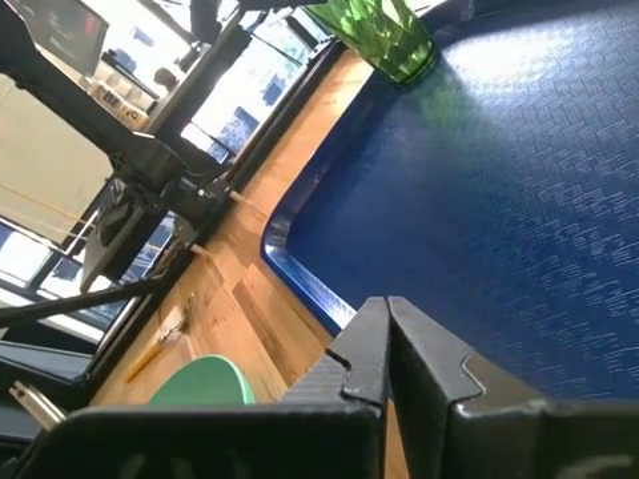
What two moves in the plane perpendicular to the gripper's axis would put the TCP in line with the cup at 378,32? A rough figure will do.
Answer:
2 cm to the right, then 10 cm up.
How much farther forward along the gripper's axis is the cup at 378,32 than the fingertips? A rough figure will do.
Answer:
Approx. 39 cm.
